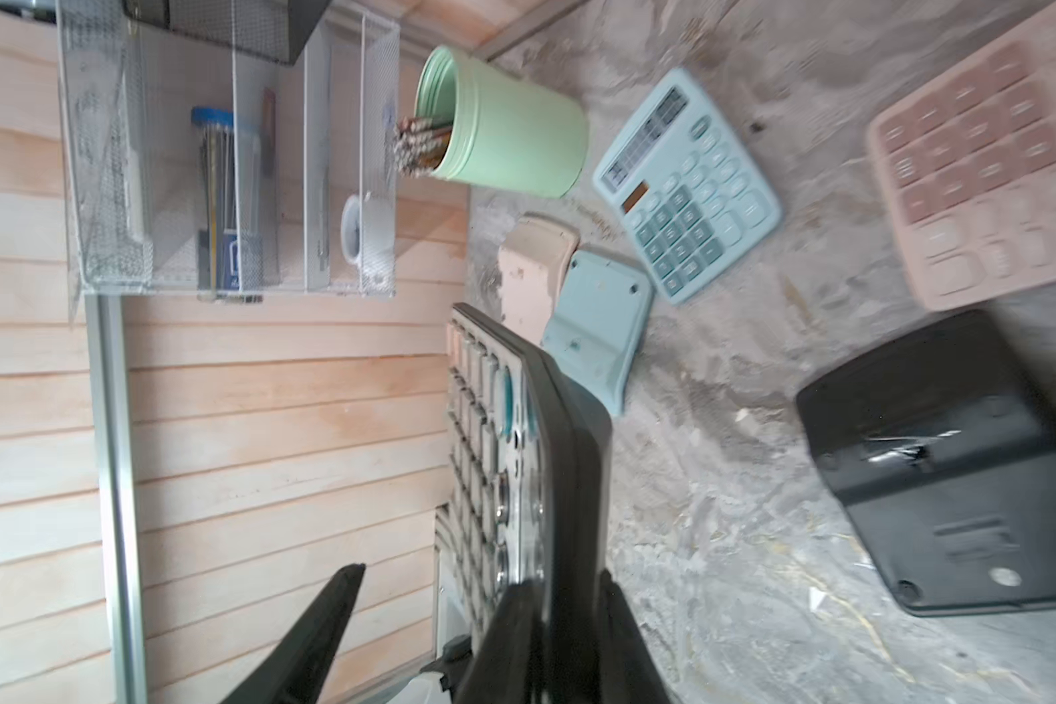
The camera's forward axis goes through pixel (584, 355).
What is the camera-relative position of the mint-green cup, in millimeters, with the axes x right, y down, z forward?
(-45, -185, 430)

